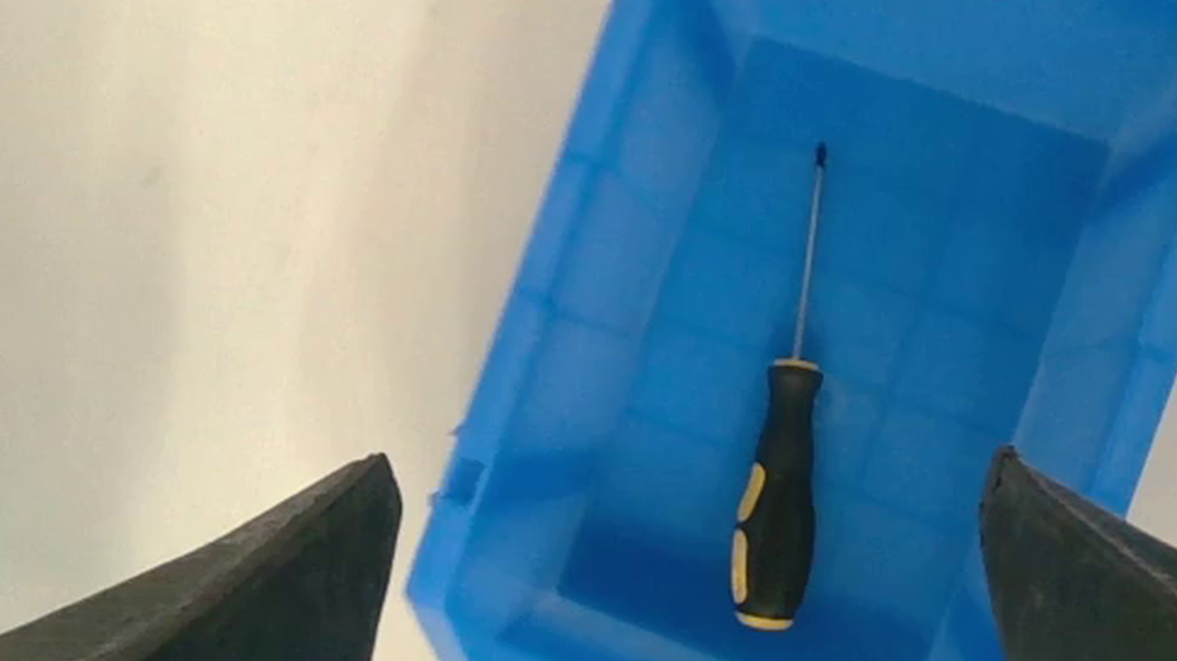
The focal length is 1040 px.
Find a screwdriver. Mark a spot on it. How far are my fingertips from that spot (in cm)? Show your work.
Where the fingertips would meet: pixel (683, 483), depth ≈ 14.9 cm
Screwdriver: pixel (776, 509), depth ≈ 32.8 cm
Forward = object depth − fingertip depth = 32.8 − 14.9 = 17.9 cm
Right of the fingertips ≈ 2.7 cm
Down from the fingertips ≈ 2.9 cm
Total distance = √(forward² + right² + down²) = √(17.9² + 2.7² + 2.9²) = 18.3 cm
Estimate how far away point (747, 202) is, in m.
0.356
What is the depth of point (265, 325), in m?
0.384
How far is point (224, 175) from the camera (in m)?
0.389
